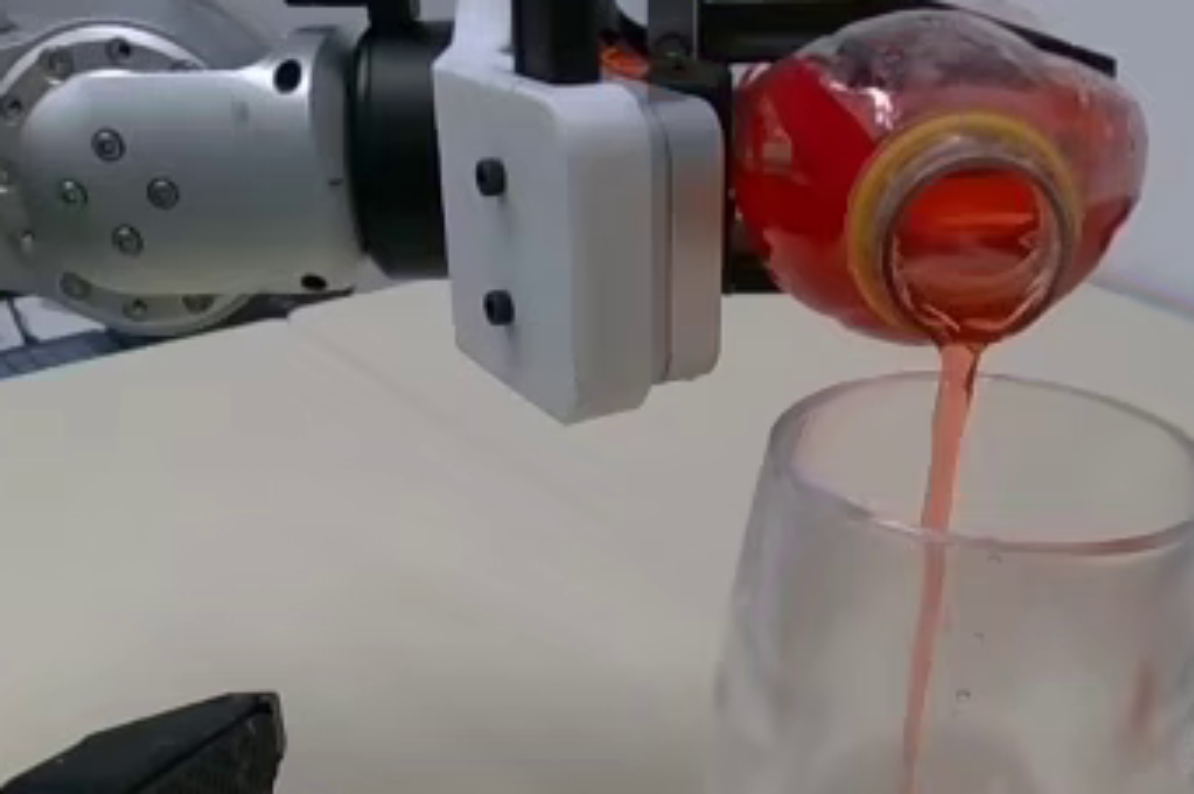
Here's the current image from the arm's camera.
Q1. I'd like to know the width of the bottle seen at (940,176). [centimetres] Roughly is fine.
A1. 6 centimetres

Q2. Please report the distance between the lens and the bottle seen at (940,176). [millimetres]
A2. 187 millimetres

